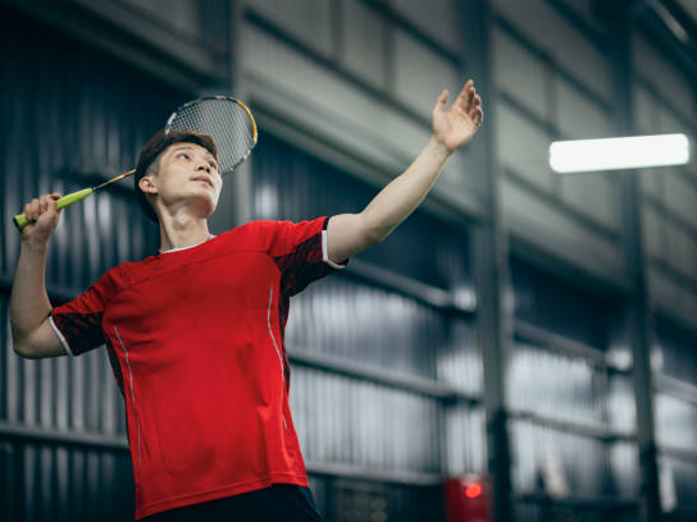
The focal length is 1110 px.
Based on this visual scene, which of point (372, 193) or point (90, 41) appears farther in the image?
point (372, 193)

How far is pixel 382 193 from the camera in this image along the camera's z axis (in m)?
2.70

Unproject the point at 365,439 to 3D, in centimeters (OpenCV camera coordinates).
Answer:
(16, 168, 1042)

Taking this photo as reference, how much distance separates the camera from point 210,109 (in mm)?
3711

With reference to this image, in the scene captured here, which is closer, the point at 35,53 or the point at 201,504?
the point at 201,504

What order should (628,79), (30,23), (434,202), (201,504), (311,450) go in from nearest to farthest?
1. (201,504)
2. (30,23)
3. (311,450)
4. (434,202)
5. (628,79)

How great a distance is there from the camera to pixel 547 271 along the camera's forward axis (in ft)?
47.9

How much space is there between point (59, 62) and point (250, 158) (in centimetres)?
205

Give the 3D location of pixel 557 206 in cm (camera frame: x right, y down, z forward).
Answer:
(276, -72, 1466)

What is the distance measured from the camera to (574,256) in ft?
48.1

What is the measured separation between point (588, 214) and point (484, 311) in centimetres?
372

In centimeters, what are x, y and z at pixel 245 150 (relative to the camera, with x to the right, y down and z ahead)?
(-33, -36, 360)

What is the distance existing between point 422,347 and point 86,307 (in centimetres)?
880

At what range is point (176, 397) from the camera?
2.68 m

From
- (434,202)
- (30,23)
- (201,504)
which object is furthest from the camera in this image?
(434,202)

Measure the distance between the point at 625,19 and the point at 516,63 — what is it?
3.65 m

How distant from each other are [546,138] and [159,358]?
12197mm

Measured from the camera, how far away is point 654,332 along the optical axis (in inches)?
650

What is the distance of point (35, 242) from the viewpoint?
118 inches

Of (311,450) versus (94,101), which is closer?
(94,101)

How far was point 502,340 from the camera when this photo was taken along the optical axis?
12319 millimetres

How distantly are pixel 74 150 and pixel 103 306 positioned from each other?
473 centimetres

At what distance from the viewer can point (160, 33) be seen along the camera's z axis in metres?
7.86
